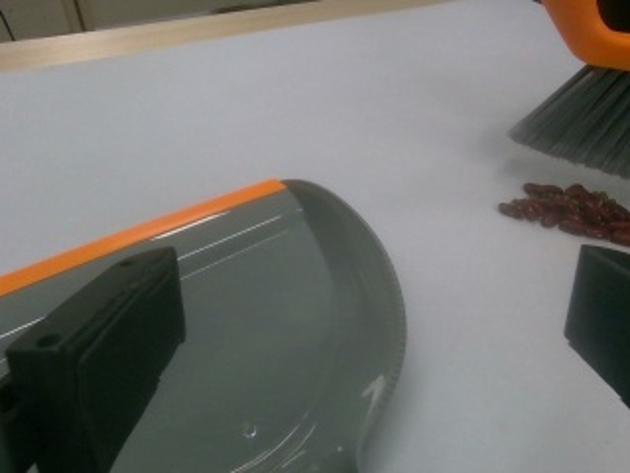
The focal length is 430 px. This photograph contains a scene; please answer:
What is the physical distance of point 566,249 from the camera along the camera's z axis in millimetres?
242

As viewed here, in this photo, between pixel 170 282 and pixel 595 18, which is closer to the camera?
pixel 170 282

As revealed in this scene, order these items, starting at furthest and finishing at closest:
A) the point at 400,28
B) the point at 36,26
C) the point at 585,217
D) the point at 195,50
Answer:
the point at 36,26 > the point at 400,28 > the point at 195,50 > the point at 585,217

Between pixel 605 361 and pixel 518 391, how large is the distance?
0.12 m

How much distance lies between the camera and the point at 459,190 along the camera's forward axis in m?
0.27

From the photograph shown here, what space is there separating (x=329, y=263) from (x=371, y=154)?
105 millimetres

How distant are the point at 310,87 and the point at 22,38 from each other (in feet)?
3.98

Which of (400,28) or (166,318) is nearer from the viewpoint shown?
(166,318)

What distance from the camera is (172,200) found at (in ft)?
0.77

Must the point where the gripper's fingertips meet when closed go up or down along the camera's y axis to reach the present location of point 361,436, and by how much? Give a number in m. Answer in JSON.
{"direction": "down", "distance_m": 0.068}

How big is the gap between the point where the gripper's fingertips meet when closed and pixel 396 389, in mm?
85

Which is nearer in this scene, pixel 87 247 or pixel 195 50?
pixel 87 247

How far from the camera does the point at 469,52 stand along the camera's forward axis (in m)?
0.43

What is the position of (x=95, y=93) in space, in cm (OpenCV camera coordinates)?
(-15.1, -9.8, 30.0)

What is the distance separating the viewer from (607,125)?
0.26m

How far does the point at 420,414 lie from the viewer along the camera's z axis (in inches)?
6.61

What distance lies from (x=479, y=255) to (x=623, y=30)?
0.499ft

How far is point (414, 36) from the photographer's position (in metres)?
0.44

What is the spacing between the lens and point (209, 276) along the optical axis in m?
0.20

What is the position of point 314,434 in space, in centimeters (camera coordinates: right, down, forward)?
(0.0, 7.4, 15.8)

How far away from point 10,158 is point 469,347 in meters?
0.26

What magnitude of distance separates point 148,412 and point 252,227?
99 millimetres

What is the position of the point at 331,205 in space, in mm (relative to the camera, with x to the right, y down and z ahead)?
(9, -15, 216)

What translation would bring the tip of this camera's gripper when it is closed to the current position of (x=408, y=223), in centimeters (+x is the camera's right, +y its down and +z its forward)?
(3.9, -1.5, 13.0)

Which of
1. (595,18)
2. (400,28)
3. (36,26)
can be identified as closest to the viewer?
(595,18)

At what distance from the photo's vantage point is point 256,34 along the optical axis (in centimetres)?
39.4

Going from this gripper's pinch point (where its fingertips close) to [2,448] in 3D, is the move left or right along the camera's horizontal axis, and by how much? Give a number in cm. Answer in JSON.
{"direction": "left", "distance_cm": 4.9}
